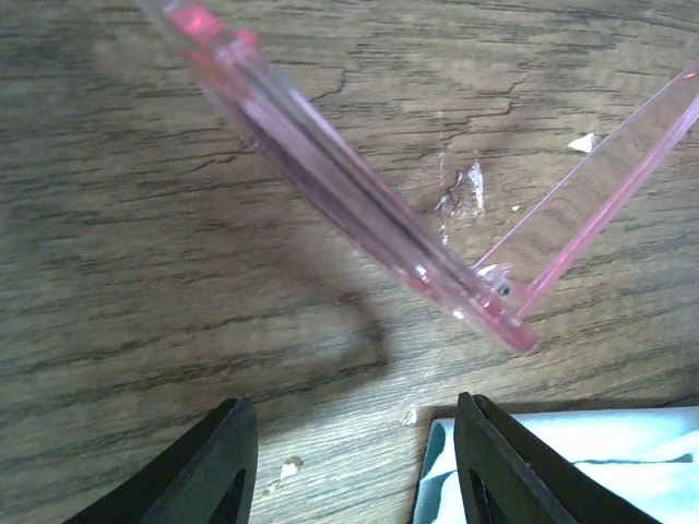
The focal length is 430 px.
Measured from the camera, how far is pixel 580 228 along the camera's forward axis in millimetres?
80

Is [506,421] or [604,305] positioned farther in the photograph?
[604,305]

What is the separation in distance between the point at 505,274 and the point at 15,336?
0.306 feet

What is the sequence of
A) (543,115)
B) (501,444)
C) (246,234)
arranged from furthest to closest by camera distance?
(543,115)
(246,234)
(501,444)

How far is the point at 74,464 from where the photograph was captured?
0.086 meters

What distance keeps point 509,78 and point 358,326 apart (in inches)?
2.85

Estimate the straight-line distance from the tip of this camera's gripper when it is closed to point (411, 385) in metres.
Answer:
0.023

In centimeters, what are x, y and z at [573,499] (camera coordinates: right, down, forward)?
(2.7, 2.9, 5.3)

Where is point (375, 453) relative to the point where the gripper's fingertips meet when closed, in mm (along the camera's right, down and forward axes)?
(5, 15, 17)

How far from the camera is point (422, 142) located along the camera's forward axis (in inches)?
3.97

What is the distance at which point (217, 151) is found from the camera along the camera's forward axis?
8.5 centimetres

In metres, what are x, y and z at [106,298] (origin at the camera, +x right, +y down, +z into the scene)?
(-0.048, 0.006, 0.083)

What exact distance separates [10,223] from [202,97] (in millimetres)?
41

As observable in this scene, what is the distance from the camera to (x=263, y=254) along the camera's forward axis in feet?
0.303

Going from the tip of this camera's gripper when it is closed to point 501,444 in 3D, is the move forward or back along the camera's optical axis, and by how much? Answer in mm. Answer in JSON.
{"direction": "back", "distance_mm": 27}

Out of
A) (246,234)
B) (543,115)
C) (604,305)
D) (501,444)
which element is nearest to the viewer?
(501,444)

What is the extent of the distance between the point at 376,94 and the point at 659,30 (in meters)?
0.091

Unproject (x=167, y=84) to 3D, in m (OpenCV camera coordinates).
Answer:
(-0.035, -0.034, 0.080)

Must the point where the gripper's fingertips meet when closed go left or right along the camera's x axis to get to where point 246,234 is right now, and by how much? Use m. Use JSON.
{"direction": "left", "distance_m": 0.023}

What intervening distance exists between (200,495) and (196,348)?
34mm

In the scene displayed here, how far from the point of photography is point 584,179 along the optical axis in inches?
3.71

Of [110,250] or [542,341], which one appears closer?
[110,250]

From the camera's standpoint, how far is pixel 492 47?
10.3 cm

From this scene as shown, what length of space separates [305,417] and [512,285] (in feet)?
0.190

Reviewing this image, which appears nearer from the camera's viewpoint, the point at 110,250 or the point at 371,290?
the point at 110,250

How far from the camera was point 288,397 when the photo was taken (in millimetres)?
101

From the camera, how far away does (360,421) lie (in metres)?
0.109
